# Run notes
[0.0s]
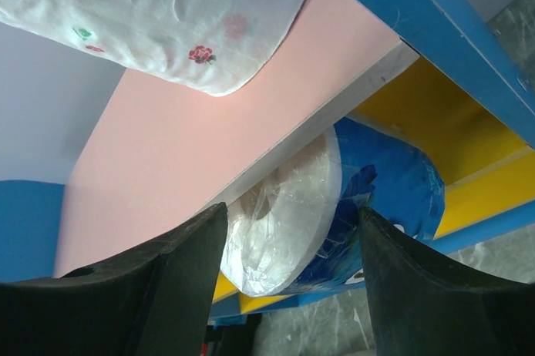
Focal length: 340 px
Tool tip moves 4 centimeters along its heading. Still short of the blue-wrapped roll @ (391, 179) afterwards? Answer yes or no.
no

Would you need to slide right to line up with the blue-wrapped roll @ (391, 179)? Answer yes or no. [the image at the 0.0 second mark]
yes

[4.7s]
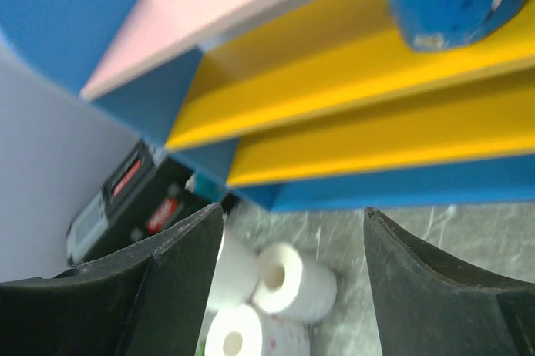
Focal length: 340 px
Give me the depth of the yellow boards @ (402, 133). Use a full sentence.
The estimated depth of the yellow boards @ (402, 133) from the camera is 43.9 centimeters.

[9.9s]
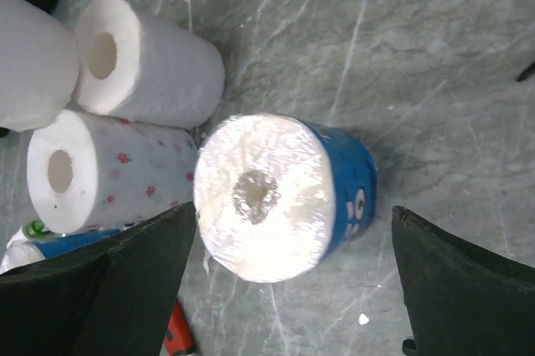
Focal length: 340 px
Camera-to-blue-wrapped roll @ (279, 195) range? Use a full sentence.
From the viewpoint of this photo, the blue-wrapped roll @ (279, 195) is 20.5 centimeters away.

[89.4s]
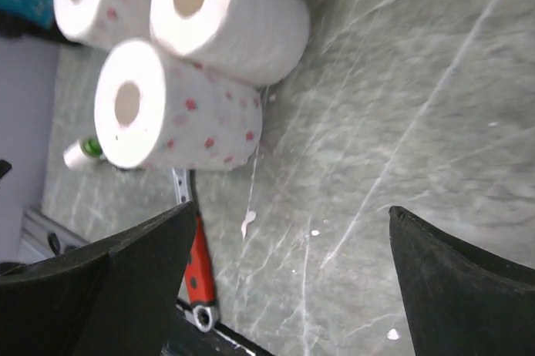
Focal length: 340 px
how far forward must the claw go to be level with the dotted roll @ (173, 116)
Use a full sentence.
The approach-axis offset between the TCP and the dotted roll @ (173, 116) is 11.9 centimeters.

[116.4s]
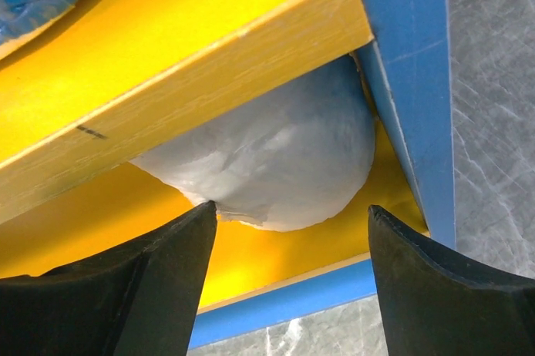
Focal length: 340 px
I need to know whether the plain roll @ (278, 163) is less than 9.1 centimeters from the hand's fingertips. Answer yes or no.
yes

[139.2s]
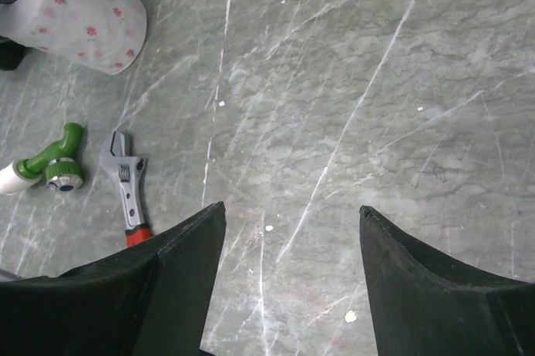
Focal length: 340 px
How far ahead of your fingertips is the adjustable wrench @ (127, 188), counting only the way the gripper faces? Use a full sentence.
Counting only the direction the gripper points, the adjustable wrench @ (127, 188) is ahead of the jaw tips by 15.3 centimeters.

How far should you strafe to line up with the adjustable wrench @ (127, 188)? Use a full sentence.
Laterally, the adjustable wrench @ (127, 188) lies away from the gripper tips by 20.2 centimeters left.

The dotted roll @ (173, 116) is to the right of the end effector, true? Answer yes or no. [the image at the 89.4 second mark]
no

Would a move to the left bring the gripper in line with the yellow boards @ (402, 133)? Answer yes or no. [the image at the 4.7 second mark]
no

